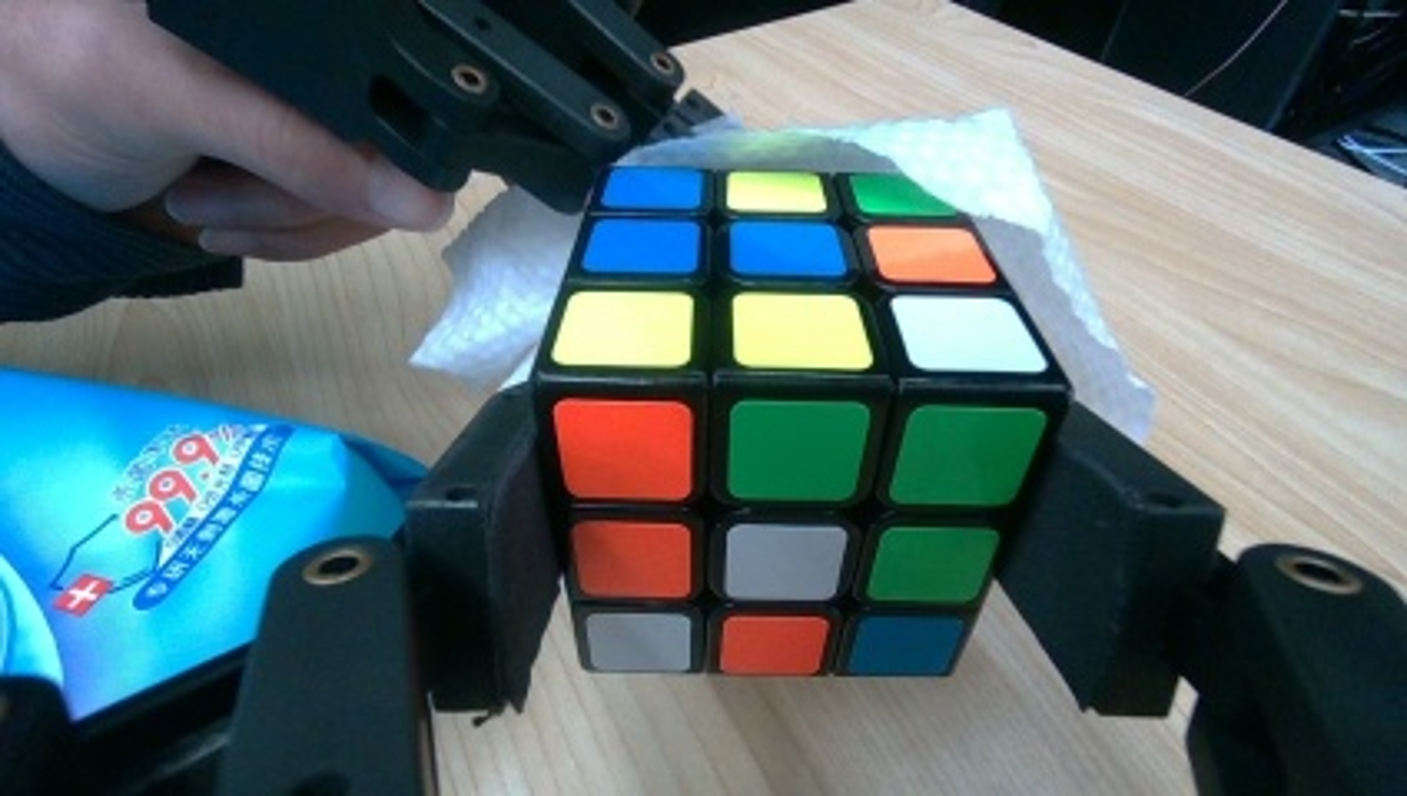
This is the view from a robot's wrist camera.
Estimate the scrambled puzzle cube seen at (791, 436)'s real width, not how big it looks in the image. Answer in metres. about 0.055 meters
From the camera, how far is the scrambled puzzle cube seen at (791, 436) in metres? about 0.078 meters
Camera distance of the white wet wipe seen at (977, 170) in metres? about 0.096 meters
